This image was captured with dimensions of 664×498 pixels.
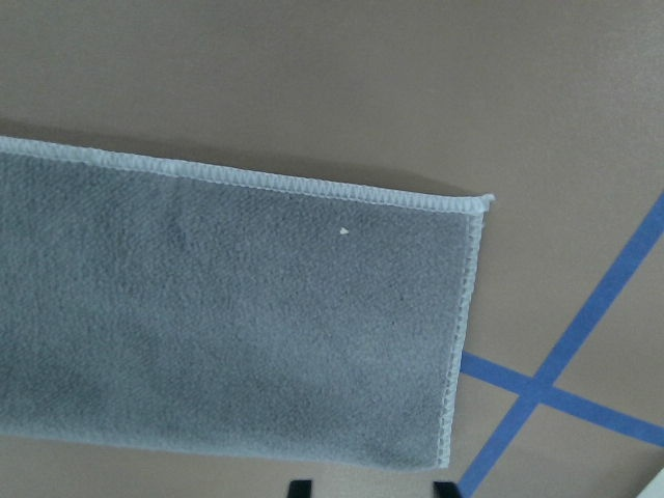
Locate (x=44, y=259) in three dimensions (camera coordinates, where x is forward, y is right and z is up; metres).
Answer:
(0.193, -0.116, -0.005)

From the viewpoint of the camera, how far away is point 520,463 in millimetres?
236

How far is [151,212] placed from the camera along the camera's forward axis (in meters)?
0.188

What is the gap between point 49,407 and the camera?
21.7cm

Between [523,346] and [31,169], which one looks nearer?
[31,169]

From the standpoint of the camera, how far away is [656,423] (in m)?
0.227

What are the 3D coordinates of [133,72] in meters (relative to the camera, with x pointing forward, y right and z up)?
(0.172, -0.071, 0.063)

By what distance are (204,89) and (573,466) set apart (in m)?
0.243

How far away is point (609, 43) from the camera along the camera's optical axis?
0.553ft

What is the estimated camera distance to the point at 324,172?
0.184 m

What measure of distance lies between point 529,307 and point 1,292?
22.2 cm

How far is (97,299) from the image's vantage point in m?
0.197

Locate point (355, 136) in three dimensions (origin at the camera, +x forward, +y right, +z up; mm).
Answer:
(180, 9, 42)

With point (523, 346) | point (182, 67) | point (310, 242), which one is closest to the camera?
point (182, 67)

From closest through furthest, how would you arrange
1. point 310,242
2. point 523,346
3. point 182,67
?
point 182,67 → point 310,242 → point 523,346

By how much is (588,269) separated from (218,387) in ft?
0.546

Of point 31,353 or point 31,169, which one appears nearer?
point 31,169

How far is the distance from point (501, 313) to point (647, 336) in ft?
0.220

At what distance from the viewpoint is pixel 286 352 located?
20.7 centimetres

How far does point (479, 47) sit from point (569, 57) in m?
0.032

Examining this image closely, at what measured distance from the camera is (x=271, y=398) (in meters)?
0.215

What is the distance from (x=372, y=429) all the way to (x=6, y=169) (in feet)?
0.616

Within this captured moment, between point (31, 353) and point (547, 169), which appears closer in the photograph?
point (547, 169)
